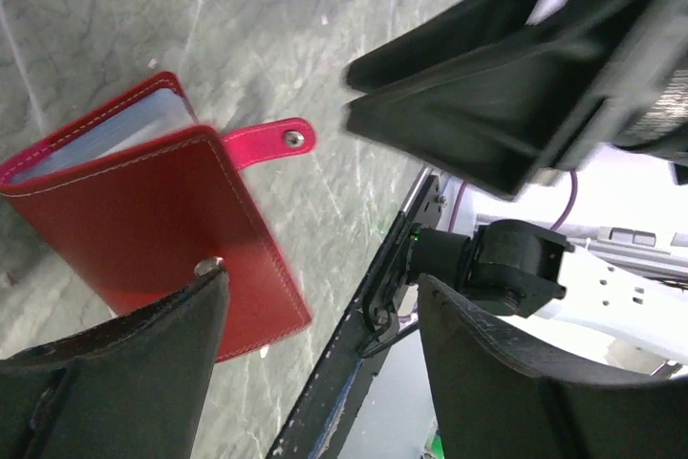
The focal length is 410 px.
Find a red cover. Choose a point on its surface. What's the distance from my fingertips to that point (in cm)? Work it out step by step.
Where the fingertips would meet: pixel (321, 280), depth ~ 14.9 cm
Red cover: pixel (146, 210), depth ~ 13.4 cm
Ahead = object depth - fingertip depth = 13.4 - 14.9 = -1.5 cm
Right of the fingertips ~ -5.6 cm
Down from the fingertips ~ -2.4 cm
Straight-line distance = sqrt(ahead**2 + right**2 + down**2) = sqrt((-1.5)**2 + (-5.6)**2 + (-2.4)**2) = 6.3 cm
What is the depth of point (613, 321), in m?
0.350
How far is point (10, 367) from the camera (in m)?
0.061
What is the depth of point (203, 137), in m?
0.122
